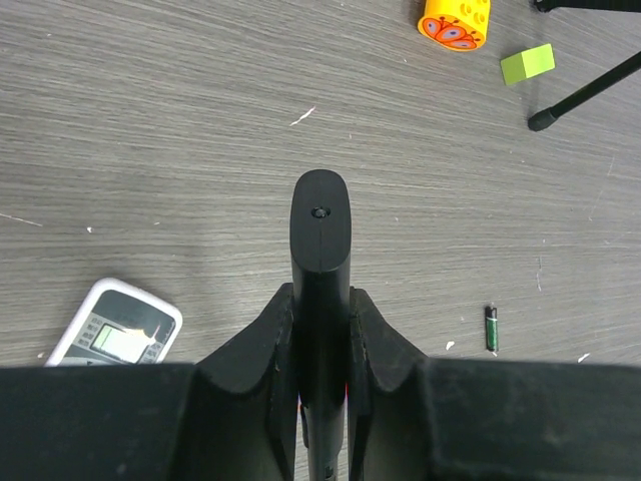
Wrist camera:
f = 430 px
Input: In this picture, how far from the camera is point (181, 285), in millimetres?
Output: 274
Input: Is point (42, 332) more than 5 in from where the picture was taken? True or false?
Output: True
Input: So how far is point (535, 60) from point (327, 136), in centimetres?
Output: 24.0
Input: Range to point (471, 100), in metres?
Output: 0.401
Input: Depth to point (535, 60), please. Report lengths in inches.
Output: 16.1
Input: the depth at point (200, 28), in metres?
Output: 0.275
